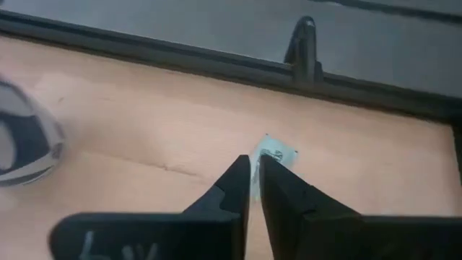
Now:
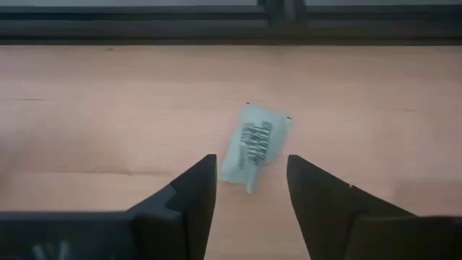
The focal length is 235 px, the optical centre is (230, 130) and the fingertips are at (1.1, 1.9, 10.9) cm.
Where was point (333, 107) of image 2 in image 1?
[331, 149]
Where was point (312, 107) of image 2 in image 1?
[315, 146]
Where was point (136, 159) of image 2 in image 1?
[172, 158]
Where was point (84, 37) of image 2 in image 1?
[152, 61]
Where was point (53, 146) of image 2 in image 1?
[112, 137]
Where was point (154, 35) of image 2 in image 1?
[205, 69]
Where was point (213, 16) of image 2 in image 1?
[251, 65]
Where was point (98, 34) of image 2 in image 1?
[163, 60]
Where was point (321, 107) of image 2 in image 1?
[322, 148]
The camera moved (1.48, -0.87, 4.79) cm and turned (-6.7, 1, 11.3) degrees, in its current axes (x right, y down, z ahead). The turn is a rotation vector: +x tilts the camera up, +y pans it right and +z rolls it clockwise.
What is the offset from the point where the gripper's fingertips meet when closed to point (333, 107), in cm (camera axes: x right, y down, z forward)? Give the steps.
Same point in image 1: (331, 149)
Lens distortion: small
With the camera's turn undone = (331, 149) rotated by (6.7, -1, -11.3) degrees = (325, 102)
Shift in x = 325 - 333 = -8 px, too small to triangulate
Depth ≈ 16.6 cm
Right of the camera = (x - centre x) × depth / focal length = (333 - 230) × 16.6 / 235 = 7.3 cm
Down from the camera = (y - centre y) × depth / focal length = (107 - 130) × 16.6 / 235 = -1.6 cm
Offset = (right, down, depth) - fingertips = (7.3, -1.6, 16.6) - (1.1, 1.9, 10.9) = (6.2, -3.5, 5.7) cm
Between the fingers? no
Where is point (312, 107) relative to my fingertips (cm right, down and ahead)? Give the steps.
Same point in image 1: (315, 146)
Lens distortion: small
With the camera's turn undone = (315, 146) rotated by (6.7, -1, -11.3) degrees = (309, 102)
Shift in y = 102 - 107 = -5 px, too small to triangulate
Depth ≈ 16.6 cm
Right of the camera = (x - centre x) × depth / focal length = (312 - 230) × 16.6 / 235 = 5.8 cm
Down from the camera = (y - centre y) × depth / focal length = (107 - 130) × 16.6 / 235 = -1.6 cm
Offset = (right, down, depth) - fingertips = (5.8, -1.6, 16.6) - (1.1, 1.9, 10.9) = (4.7, -3.5, 5.7) cm
Between the fingers? no
